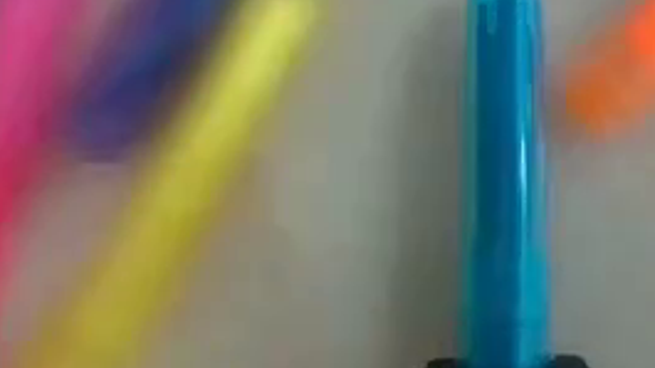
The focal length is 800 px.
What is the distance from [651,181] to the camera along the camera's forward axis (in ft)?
0.34

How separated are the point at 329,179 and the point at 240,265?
1.7 centimetres

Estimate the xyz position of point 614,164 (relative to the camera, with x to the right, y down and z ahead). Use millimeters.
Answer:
(39, -3, 106)

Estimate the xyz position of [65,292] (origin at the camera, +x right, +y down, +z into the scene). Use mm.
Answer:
(-36, 16, 119)

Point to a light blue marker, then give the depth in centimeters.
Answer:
(502, 151), 10.0 centimeters

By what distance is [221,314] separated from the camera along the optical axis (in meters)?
0.12

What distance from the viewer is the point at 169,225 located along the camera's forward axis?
0.372 feet

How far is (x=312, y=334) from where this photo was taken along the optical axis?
11.2 centimetres

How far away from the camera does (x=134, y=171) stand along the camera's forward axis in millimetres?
120

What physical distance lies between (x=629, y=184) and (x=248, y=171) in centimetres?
5.3

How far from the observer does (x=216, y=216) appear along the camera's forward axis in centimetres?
11.6

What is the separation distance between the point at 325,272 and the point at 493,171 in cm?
2.8

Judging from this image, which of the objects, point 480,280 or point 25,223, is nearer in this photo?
point 480,280

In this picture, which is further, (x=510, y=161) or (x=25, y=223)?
(x=25, y=223)

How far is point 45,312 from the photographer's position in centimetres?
12.0

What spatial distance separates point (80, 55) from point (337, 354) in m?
0.06

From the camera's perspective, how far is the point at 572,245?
0.11 meters
